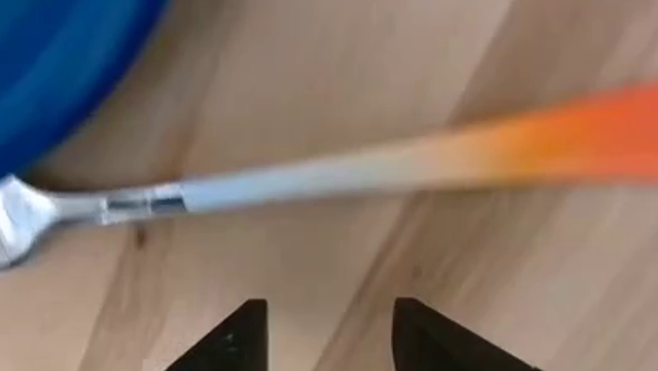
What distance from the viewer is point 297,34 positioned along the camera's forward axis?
0.099 meters

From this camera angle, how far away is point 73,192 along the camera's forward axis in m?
0.104

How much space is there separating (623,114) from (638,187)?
0.015 metres

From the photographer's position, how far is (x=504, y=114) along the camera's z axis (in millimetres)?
107

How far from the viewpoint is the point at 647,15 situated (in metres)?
0.104

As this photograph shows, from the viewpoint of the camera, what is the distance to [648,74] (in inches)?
4.18

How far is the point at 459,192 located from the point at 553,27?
3.3 cm

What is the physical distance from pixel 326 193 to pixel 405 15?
0.035 metres

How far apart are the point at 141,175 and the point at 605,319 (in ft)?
0.335

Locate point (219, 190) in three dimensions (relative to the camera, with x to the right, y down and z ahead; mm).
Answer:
(-22, 1, 106)

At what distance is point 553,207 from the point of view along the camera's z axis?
0.112m

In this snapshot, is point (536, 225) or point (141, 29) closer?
point (141, 29)

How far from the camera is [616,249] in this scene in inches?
4.55

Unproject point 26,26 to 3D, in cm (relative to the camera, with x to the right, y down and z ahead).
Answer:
(-5.3, -2.8, 9.2)

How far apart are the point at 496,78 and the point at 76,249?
3.46 inches

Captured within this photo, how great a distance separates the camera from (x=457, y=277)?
114mm

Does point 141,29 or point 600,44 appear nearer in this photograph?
point 141,29

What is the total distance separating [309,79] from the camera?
0.334 feet

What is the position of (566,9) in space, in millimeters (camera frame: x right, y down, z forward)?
(41, -31, 102)
